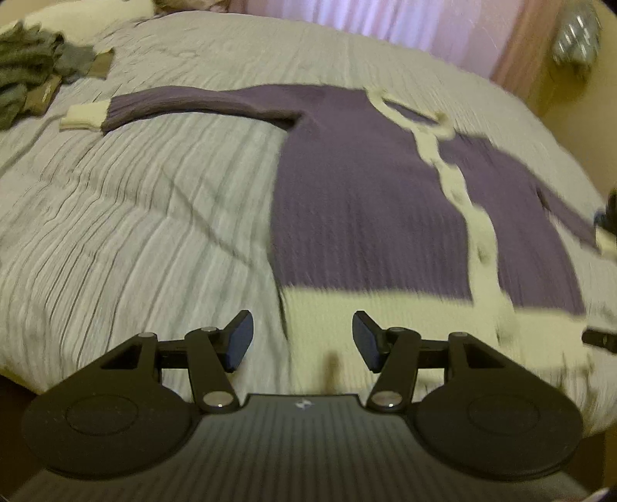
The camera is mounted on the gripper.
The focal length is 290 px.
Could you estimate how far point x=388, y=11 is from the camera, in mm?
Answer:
about 1278 millimeters
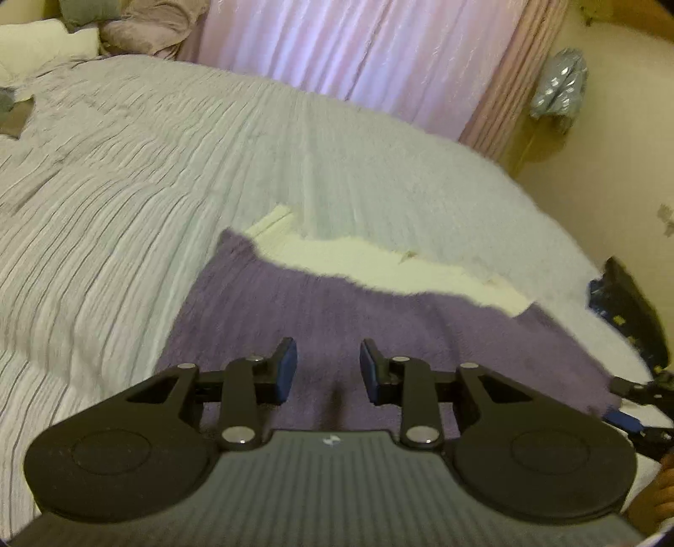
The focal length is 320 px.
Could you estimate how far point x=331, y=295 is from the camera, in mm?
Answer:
about 247 millimeters
